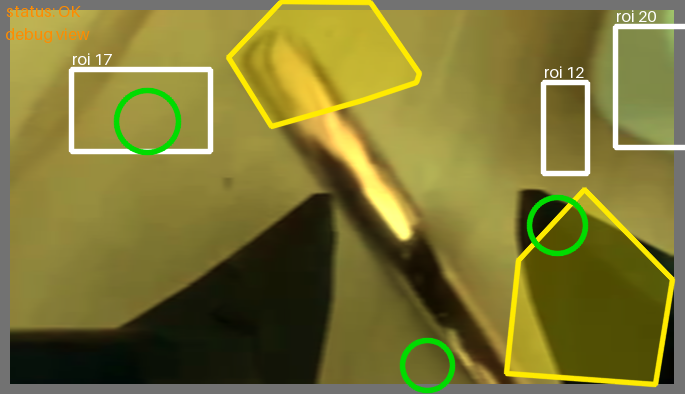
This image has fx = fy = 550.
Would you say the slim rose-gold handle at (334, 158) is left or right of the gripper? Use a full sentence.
In this image, the slim rose-gold handle at (334, 158) sits on the gripper's left.
